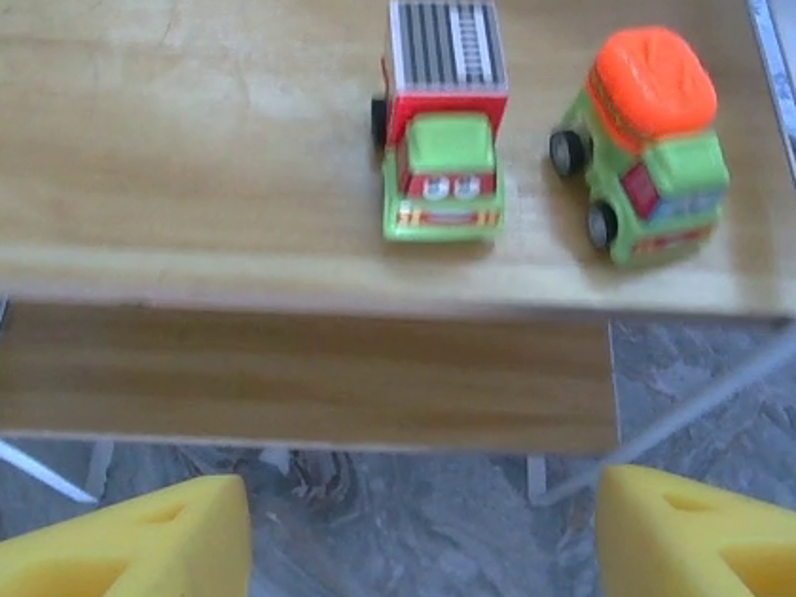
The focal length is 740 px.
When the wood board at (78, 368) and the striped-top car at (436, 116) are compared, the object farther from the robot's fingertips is the wood board.
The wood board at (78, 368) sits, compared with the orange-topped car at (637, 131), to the left in the photo.
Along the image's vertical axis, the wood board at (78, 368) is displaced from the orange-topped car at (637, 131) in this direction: down.
